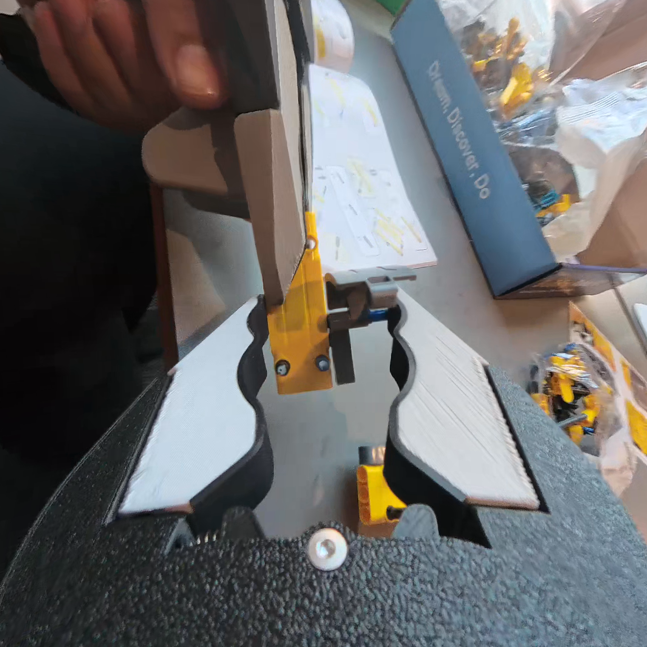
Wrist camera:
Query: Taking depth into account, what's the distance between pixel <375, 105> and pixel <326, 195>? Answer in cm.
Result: about 11.9 cm
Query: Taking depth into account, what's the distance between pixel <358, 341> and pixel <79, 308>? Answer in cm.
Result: about 23.7 cm
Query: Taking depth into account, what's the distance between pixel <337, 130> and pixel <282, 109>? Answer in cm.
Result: about 16.2 cm
